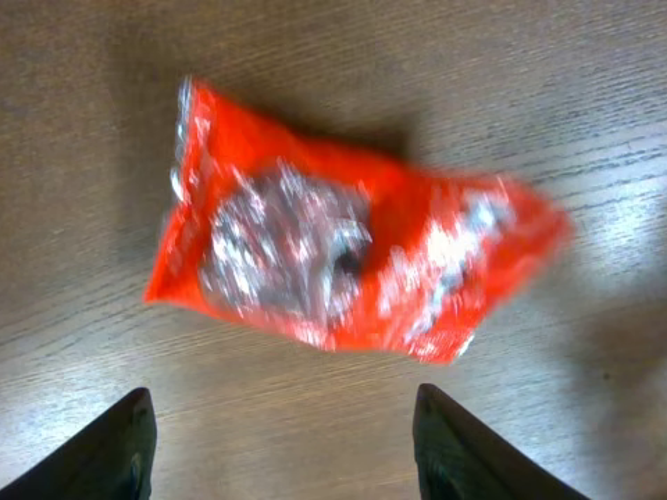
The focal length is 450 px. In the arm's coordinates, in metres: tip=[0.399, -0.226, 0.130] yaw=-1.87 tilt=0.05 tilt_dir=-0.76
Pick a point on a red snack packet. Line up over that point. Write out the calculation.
Red snack packet: at (334, 247)
Where the gripper would land: (279, 230)
Offset right in the picture ≈ 0.024 m
Offset up in the picture ≈ -0.008 m
Picture right, in the arm's axes = (cos(yaw), sin(yaw)) = (cos(-1.87), sin(-1.87)) = (-0.295, -0.956)
Picture up, in the arm's axes = (-sin(yaw), cos(yaw)) = (0.956, -0.295)
Move = offset right * picture right + offset up * picture up = 0.024 * (-0.295, -0.956) + (-0.008) * (0.956, -0.295) = (-0.015, -0.021) m
Goal = tip + move = (0.399, -0.226) + (-0.015, -0.021) = (0.384, -0.247) m
Length of the move = sqrt((-0.015)^2 + (-0.021)^2) = 0.026 m
Lined up to begin with (within 0.02 m)? 0.026 >= 0.02, so no
